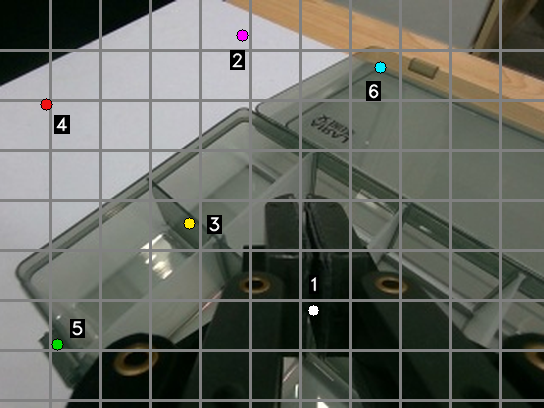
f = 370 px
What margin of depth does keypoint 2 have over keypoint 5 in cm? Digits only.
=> 18.6
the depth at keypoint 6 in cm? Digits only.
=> 27.2
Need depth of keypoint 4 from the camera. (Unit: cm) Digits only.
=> 27.0
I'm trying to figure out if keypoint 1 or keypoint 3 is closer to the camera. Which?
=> keypoint 1
